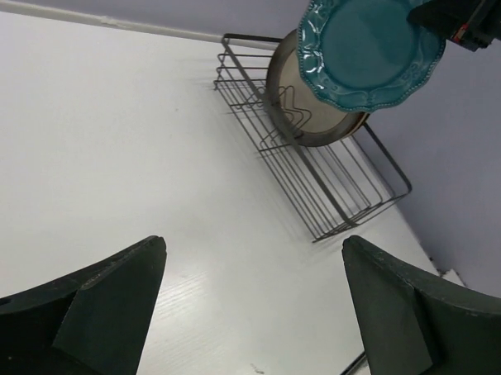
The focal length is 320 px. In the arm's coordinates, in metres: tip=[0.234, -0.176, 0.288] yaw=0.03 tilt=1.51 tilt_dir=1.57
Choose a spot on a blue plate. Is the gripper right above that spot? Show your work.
Blue plate: pixel (365, 58)
Spot straight below the gripper: (133, 348)
Gap right in the image ≈ 0.194 m
Gap up in the image ≈ 0.368 m
Image right, in the arm's axes = (cos(yaw), sin(yaw)) = (cos(0.03), sin(0.03)) = (1.000, 0.030)
Image up, in the arm's axes = (-sin(yaw), cos(yaw)) = (-0.030, 1.000)
Move = gap right * image right + gap up * image up = 0.194 * (1.000, 0.030) + 0.368 * (-0.030, 1.000) = (0.183, 0.374) m
Target = tip + move = (0.234, -0.176) + (0.183, 0.374) = (0.417, 0.198) m
Length of the move = sqrt(0.183^2 + 0.374^2) = 0.416 m
Lined up (within 0.02 m)? 0.416 >= 0.02, so no
